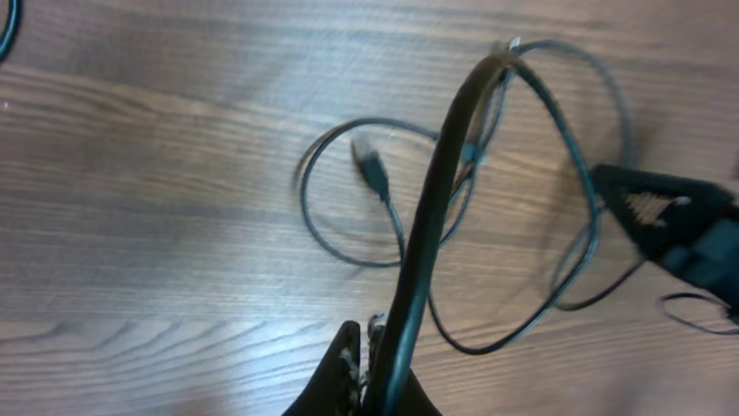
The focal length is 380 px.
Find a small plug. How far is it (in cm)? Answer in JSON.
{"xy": [367, 161], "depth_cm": 28.2}
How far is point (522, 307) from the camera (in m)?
0.378
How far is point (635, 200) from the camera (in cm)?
30.0
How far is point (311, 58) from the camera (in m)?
0.249
